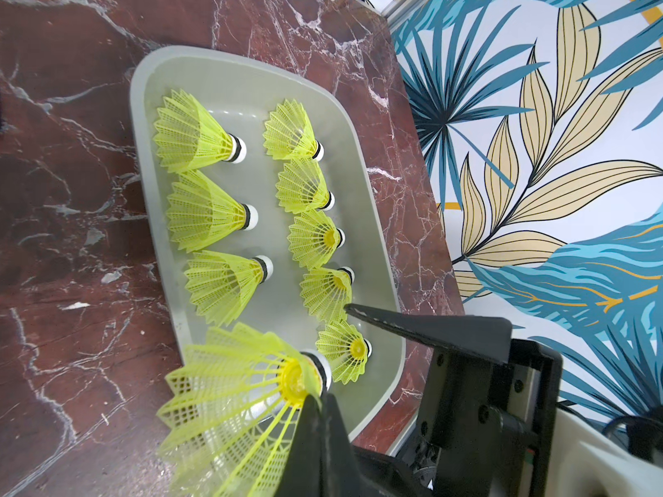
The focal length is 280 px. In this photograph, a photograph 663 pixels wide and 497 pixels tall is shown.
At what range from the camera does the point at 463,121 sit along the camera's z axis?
631 millimetres

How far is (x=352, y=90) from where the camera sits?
1.608 feet

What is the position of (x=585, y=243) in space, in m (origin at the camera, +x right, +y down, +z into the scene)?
(0.468, -0.009, 0.538)

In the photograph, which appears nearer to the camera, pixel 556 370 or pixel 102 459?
pixel 556 370

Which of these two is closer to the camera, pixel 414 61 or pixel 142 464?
pixel 142 464

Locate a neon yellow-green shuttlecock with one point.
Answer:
[236,388]

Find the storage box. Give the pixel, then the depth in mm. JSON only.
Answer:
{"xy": [140, 129], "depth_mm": 187}

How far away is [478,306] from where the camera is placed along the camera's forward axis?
2.283 ft

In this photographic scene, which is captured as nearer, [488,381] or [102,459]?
[488,381]

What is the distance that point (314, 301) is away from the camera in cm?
34.0

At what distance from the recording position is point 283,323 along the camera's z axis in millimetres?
309

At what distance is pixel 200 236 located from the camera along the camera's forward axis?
0.751 feet

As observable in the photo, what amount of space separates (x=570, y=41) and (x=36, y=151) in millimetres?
746

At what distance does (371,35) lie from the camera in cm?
57.4

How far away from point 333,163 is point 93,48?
0.873ft

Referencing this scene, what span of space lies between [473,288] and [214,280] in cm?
63.6

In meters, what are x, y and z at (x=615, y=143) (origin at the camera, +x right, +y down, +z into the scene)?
(0.473, -0.165, 0.487)

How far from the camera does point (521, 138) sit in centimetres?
56.9

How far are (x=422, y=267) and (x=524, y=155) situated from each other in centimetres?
29.2
